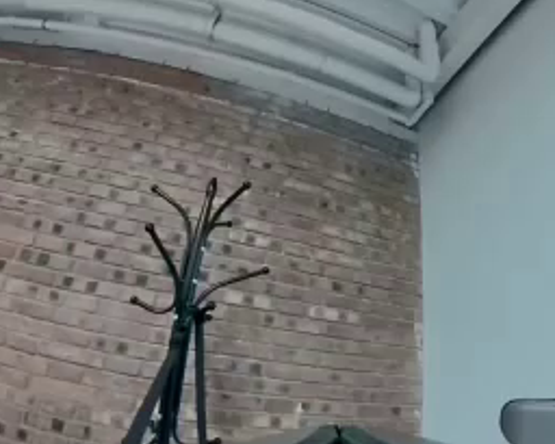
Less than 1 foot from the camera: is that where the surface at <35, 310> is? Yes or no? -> No.
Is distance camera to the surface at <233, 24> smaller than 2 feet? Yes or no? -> No.
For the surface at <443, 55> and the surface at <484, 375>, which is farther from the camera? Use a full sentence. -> Seen from the camera, of the surface at <443, 55> and the surface at <484, 375> the further one is the surface at <443, 55>.
